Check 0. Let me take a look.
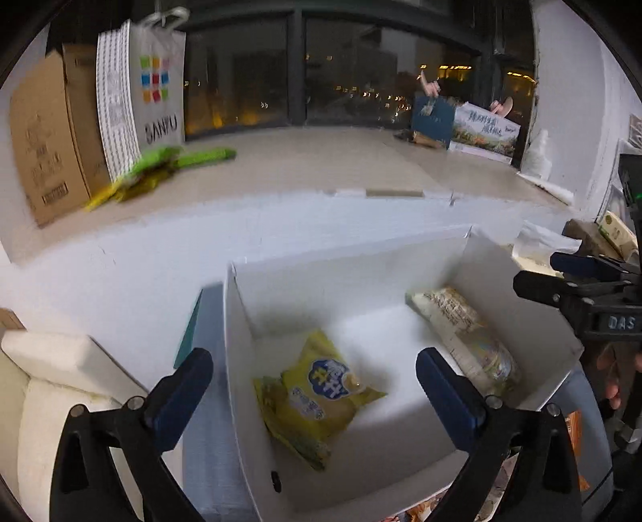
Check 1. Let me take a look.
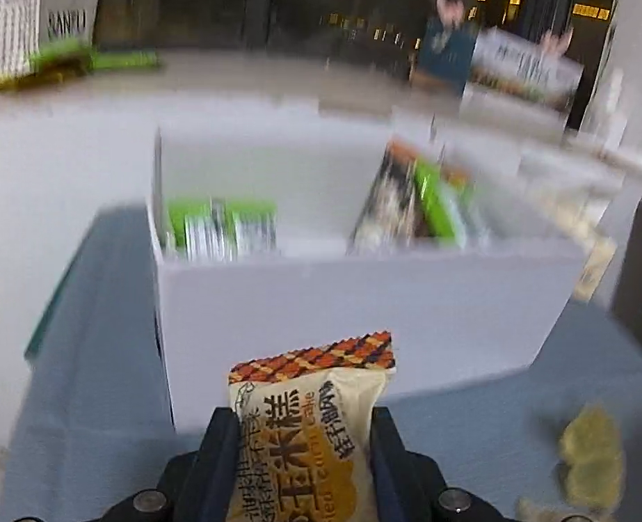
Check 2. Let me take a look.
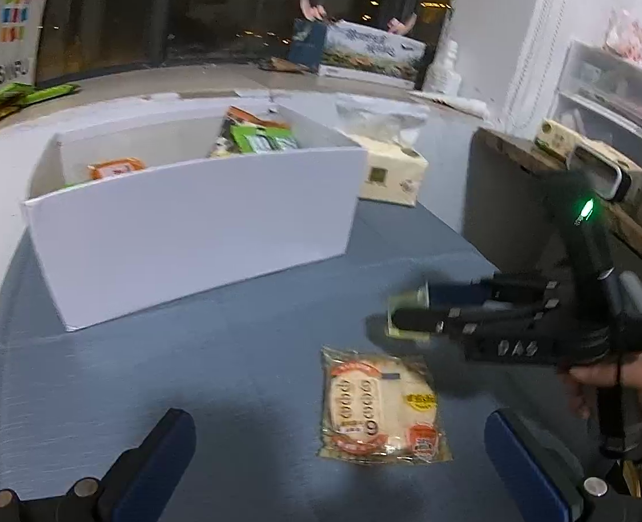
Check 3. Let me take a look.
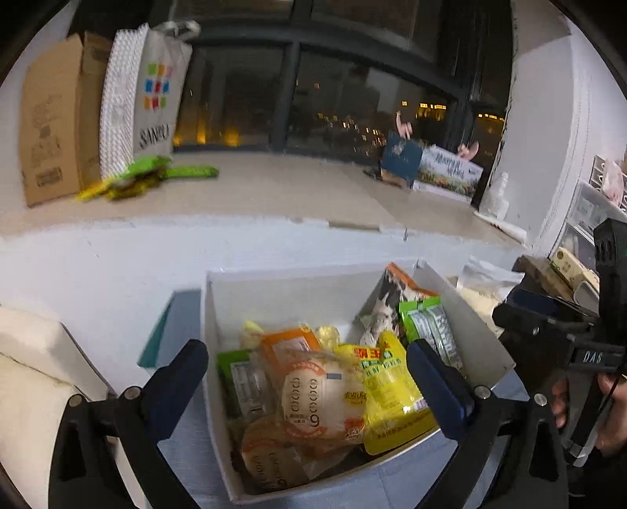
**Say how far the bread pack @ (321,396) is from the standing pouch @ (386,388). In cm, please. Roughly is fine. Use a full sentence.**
As the crow flies, the bread pack @ (321,396) to the standing pouch @ (386,388) is 7 cm.

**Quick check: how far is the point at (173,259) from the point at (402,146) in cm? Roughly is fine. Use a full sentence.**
distance from the point at (173,259) to the point at (402,146) is roughly 73 cm

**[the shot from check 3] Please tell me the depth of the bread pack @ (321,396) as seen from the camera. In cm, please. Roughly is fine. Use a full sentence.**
The bread pack @ (321,396) has a depth from the camera of 17 cm.

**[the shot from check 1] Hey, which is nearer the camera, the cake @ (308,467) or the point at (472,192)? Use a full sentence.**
Looking at the cake @ (308,467) and the point at (472,192), the camera sits closer to the cake @ (308,467).

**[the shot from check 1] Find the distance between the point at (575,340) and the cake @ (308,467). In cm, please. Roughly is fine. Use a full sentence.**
As the crow flies, the point at (575,340) to the cake @ (308,467) is 37 cm.

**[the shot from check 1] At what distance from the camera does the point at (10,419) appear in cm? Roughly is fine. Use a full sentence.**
Measured from the camera, the point at (10,419) is 60 cm away.

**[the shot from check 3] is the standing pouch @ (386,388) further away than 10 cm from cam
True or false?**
True.

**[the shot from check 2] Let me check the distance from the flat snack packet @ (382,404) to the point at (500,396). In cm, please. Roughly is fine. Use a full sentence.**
The segment joining the flat snack packet @ (382,404) and the point at (500,396) has a length of 12 cm.

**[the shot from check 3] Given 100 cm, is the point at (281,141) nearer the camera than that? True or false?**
True.

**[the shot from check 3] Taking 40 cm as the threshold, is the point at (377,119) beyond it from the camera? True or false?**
True.

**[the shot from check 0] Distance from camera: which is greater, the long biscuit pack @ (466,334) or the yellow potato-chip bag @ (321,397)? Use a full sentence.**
Between the long biscuit pack @ (466,334) and the yellow potato-chip bag @ (321,397), the one lying at greater depth is the long biscuit pack.

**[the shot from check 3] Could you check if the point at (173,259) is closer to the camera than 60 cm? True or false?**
True.

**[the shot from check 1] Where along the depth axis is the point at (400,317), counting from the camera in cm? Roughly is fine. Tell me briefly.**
The point at (400,317) is at a depth of 23 cm.

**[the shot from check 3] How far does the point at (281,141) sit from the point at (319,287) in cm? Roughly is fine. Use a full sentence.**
A string stretched from the point at (319,287) to the point at (281,141) would measure 66 cm.

